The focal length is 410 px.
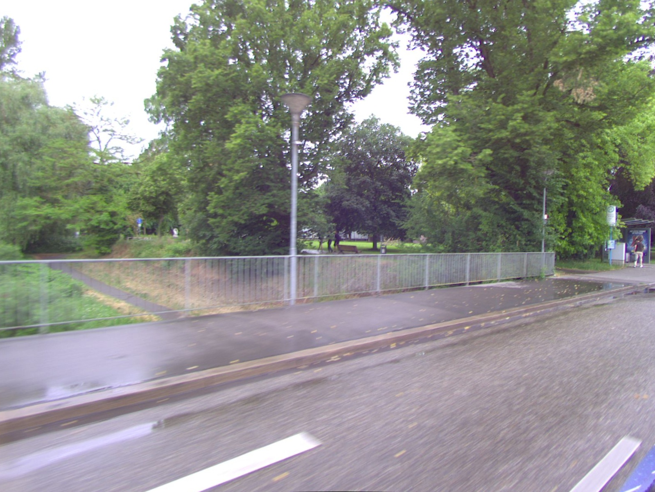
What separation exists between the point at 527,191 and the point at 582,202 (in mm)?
8060

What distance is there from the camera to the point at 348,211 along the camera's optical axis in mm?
37446

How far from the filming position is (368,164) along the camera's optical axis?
37.0m

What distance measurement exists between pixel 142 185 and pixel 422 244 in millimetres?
30064

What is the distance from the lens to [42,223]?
47.4 m

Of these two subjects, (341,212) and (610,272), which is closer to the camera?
(610,272)

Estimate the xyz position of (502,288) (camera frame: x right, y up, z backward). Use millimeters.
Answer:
(5137, -1201, -11741)

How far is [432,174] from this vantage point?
1517 cm

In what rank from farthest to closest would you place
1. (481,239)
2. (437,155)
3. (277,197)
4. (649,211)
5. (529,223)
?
(649,211) > (277,197) > (481,239) > (529,223) > (437,155)

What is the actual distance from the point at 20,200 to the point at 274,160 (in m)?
32.2

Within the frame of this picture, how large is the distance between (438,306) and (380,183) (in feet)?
97.0

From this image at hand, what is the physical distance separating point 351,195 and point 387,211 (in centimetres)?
349

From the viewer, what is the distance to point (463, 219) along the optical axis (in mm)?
17996

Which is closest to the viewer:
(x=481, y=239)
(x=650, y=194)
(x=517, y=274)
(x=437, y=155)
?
(x=437, y=155)

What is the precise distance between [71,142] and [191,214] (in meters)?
24.5

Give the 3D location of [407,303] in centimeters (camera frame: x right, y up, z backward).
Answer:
(175, -120, -879)

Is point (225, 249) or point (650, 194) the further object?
point (650, 194)

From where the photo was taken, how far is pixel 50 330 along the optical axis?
12691 millimetres

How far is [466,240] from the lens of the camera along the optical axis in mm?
18116

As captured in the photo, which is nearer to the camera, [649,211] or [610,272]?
[610,272]

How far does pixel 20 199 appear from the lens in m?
40.2

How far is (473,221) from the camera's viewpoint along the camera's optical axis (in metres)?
19.1

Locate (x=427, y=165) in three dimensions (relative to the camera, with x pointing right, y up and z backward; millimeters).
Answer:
(3779, 2926, -15152)
